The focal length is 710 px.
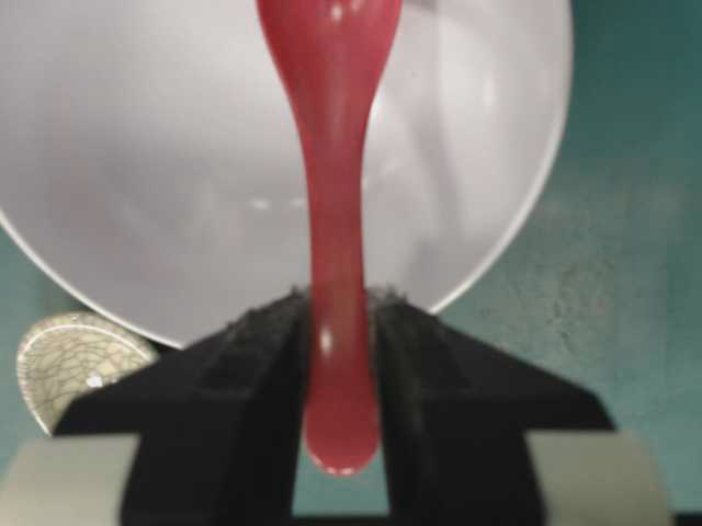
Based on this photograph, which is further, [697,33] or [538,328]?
[538,328]

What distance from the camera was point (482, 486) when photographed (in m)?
0.07

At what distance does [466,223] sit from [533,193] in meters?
0.03

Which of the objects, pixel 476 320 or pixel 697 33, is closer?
pixel 697 33

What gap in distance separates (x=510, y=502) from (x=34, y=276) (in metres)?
0.26

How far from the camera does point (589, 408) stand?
8.1 centimetres

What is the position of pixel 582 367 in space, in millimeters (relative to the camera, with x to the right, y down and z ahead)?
(94, 38, 284)

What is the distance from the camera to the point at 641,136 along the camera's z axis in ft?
0.78

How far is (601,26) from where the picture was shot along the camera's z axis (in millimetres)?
221

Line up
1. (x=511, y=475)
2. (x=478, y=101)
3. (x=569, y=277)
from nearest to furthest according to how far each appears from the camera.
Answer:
1. (x=511, y=475)
2. (x=478, y=101)
3. (x=569, y=277)

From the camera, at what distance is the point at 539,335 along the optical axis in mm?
278

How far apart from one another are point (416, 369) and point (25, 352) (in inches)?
8.51

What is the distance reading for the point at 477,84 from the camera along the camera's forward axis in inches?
7.68

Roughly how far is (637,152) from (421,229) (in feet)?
0.28

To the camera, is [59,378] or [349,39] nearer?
[349,39]

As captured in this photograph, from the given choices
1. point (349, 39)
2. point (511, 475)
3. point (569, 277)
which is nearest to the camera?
point (511, 475)

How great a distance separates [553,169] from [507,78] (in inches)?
2.76

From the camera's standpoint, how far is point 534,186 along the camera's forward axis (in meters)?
0.17

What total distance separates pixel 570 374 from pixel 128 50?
20.3 centimetres

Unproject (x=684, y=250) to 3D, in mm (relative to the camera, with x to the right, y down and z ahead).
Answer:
(122, -8, 256)

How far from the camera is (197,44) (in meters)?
0.22

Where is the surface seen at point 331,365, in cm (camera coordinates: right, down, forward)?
(-0.3, 2.0, 15.4)

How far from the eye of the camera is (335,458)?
0.15 metres
